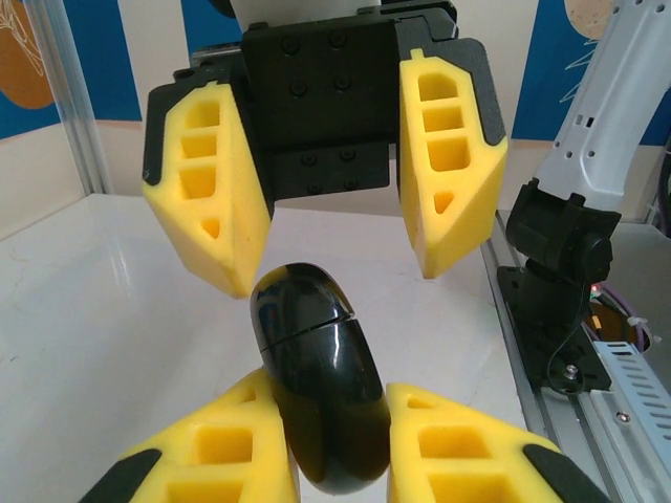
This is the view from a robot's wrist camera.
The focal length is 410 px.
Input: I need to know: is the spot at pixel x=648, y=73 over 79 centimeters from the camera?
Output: no
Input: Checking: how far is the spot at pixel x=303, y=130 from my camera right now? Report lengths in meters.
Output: Measured from the camera, the spot at pixel x=303, y=130 is 0.159 meters away.
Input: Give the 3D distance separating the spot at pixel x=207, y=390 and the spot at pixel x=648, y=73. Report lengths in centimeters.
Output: Straight-line distance, the spot at pixel x=207, y=390 to the spot at pixel x=648, y=73: 44.5 centimeters.
